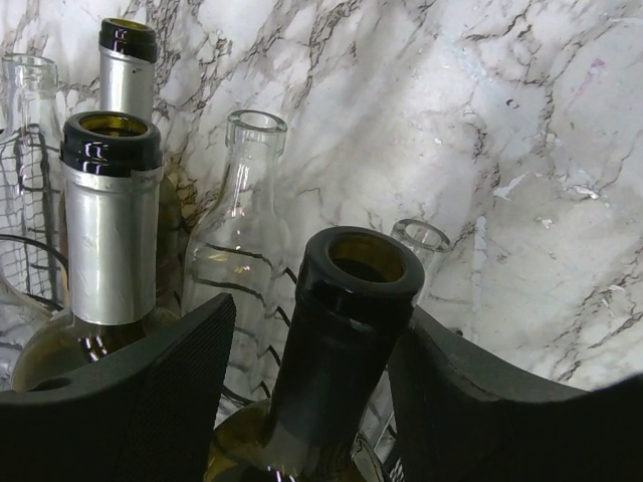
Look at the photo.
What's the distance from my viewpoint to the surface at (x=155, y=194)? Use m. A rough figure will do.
about 0.14 m
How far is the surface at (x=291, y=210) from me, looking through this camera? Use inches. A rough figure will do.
about 11 in
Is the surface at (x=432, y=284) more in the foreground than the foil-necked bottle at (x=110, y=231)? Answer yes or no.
no
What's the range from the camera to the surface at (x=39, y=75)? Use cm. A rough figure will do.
about 33 cm
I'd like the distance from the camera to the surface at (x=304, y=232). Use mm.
about 293 mm
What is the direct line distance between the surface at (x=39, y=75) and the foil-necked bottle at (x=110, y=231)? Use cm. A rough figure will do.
about 27 cm
